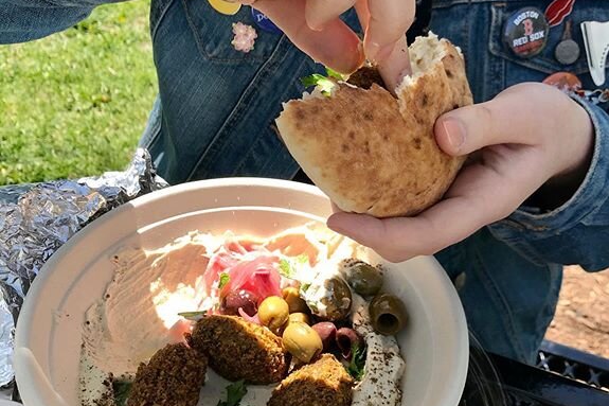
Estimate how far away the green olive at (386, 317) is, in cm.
45.1
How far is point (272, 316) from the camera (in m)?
0.461
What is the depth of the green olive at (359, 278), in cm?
46.7
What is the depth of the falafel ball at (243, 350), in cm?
42.7
